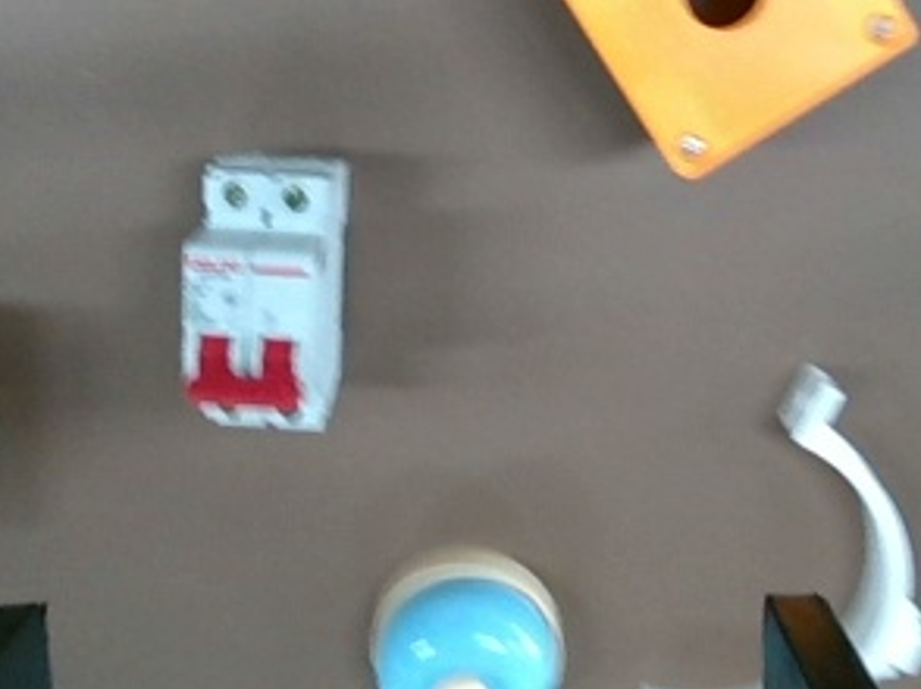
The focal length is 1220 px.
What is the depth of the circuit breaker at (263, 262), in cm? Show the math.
True size ~ 7.6 cm
Edge pixels: (255, 425), (269, 159)
Size in the image = sqrt((269 - 255)**2 + (425 - 159)**2) = 266 px
Distance = focal length * true size / size in the image = 1220 * 7.6 / 266 = 34.9 cm
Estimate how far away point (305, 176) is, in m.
0.351
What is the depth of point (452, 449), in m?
0.409
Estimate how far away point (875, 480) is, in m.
0.395
